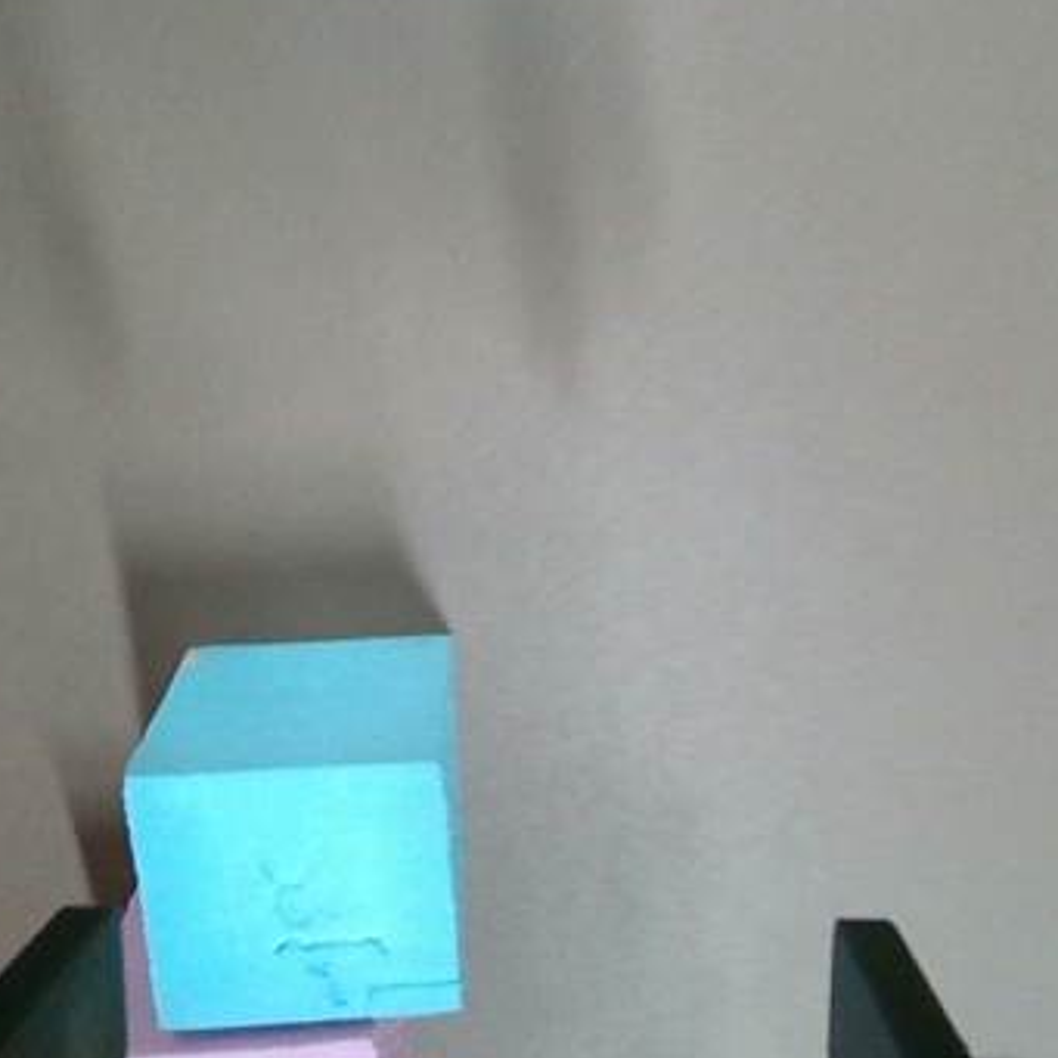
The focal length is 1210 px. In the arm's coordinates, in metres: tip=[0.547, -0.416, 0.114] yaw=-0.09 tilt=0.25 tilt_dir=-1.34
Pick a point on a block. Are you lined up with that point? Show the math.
Block: at (305, 829)
Going straight down, the gripper lands at: (470, 690)
Offset right in the picture ≈ -0.029 m
Offset up in the picture ≈ -0.005 m
Picture right, in the arm's axes = (cos(yaw), sin(yaw)) = (cos(-0.09), sin(-0.09)) = (0.996, -0.090)
Picture up, in the arm's axes = (-sin(yaw), cos(yaw)) = (0.090, 0.996)
Move = offset right × picture right + offset up × picture up = -0.029 × (0.996, -0.090) + (-0.005) × (0.090, 0.996) = (-0.029, -0.002) m
Goal = tip + move = (0.547, -0.416) + (-0.029, -0.002) = (0.518, -0.418) m
Distance to move = √((-0.029)² + (-0.002)²) = 0.029 m
Lined up (within 0.02 m)? 0.029 ≥ 0.02, so no
